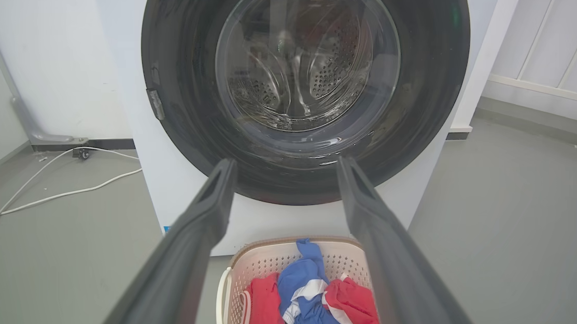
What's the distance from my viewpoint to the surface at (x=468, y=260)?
691 mm
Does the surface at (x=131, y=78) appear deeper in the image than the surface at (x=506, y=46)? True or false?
False
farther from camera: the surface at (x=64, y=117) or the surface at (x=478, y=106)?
The surface at (x=478, y=106)
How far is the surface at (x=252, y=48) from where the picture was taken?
412 mm
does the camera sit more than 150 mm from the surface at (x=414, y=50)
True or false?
True
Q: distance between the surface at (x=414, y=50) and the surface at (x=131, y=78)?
446 mm
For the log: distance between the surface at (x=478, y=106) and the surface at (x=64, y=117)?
2175 mm
